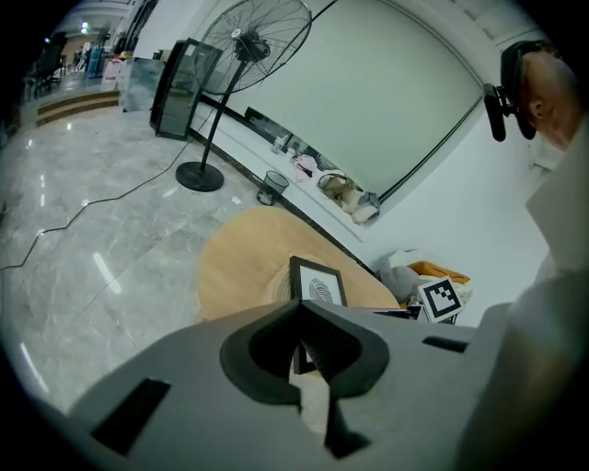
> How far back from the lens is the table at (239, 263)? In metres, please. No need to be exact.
0.32 metres.
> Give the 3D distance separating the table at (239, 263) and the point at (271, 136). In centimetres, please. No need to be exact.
151 centimetres.
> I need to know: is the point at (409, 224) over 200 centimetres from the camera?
No.
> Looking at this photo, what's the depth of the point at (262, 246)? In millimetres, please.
390 millimetres.
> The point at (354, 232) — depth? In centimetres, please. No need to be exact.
135 centimetres.
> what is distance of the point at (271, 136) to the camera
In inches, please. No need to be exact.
52 inches.
